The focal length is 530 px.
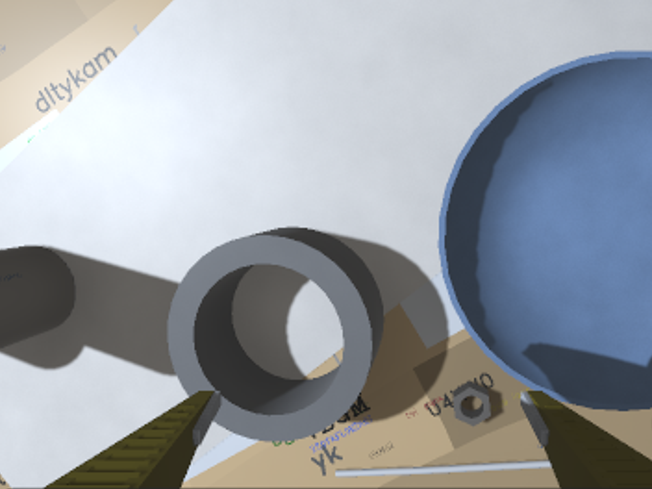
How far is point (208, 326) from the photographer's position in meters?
0.289

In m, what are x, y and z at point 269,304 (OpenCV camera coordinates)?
(-0.032, 0.035, 0.314)

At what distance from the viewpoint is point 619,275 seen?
10.40 inches

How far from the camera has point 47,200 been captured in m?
0.338

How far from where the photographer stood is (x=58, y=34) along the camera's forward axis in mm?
324

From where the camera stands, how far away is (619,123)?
25.2 cm

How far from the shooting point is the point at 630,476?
0.099m

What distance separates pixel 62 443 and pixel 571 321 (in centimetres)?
31.8

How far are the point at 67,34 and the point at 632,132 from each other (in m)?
0.315

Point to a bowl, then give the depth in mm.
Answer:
(628,230), 261 mm

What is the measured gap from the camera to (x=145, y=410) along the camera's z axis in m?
0.340

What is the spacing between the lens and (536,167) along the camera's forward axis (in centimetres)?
26.7

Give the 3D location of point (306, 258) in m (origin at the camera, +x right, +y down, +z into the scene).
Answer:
(-0.009, 0.007, 0.255)

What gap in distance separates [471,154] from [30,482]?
34.4cm

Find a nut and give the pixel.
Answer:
(475, 413)

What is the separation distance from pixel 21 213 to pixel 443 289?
0.846 feet
